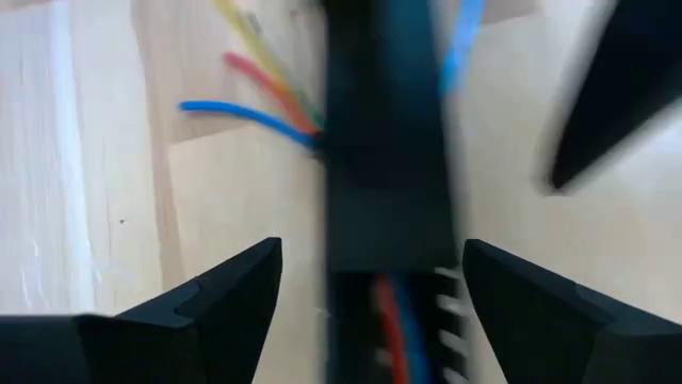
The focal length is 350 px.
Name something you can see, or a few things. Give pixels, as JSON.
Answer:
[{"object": "bar", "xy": [384, 192]}]

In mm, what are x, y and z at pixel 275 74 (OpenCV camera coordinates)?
(-37, -66, 187)

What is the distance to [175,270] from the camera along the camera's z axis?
0.163 meters

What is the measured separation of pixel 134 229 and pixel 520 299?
0.553 ft

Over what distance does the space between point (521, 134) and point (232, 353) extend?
16.7 cm

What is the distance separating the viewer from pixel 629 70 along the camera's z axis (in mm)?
86

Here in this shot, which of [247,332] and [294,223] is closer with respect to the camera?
[247,332]

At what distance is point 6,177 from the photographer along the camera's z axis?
0.175 m

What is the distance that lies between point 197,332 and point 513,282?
68 mm

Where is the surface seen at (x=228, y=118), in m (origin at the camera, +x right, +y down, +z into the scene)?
(-0.061, -0.040, 0.181)

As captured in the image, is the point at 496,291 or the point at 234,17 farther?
the point at 234,17

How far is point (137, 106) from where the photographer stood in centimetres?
18.3

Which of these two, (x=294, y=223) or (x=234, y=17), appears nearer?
(x=294, y=223)

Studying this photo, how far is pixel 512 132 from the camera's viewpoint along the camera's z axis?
175 mm

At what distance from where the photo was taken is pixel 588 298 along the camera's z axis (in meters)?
0.068

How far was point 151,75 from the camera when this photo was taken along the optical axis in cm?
18.8

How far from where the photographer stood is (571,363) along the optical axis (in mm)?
63

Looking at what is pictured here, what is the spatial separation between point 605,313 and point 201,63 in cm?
20.2
